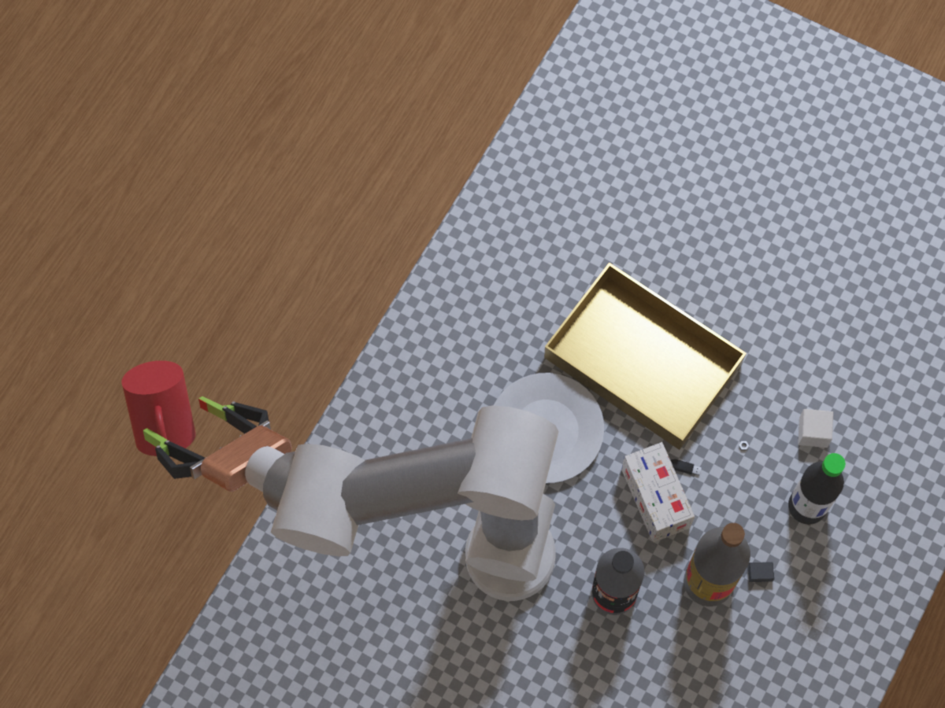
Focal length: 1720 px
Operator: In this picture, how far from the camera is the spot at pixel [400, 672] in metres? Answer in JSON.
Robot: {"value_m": 2.56}
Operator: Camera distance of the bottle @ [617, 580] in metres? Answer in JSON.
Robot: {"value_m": 2.43}
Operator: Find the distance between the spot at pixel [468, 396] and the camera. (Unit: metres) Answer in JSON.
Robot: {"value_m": 2.71}
